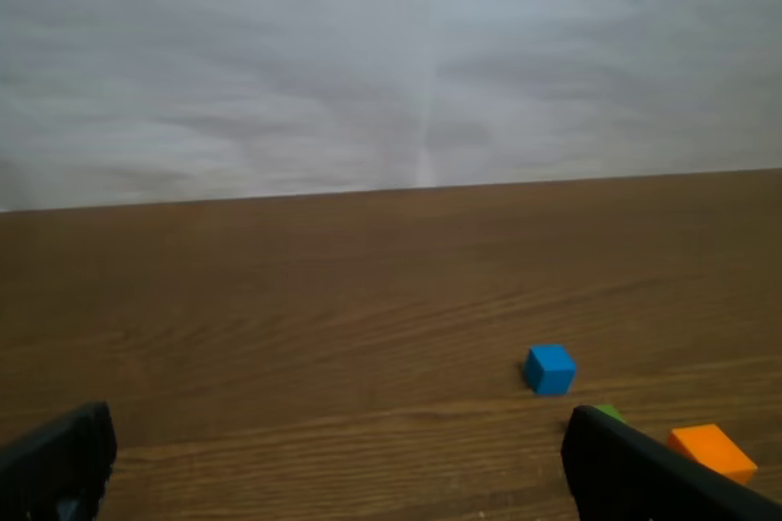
What's the spacing between the jaw tips and the blue cube at (551,363)?
31.5 centimeters

What's the spacing between the jaw tips and the orange cube at (701,442)?
24.4 centimeters

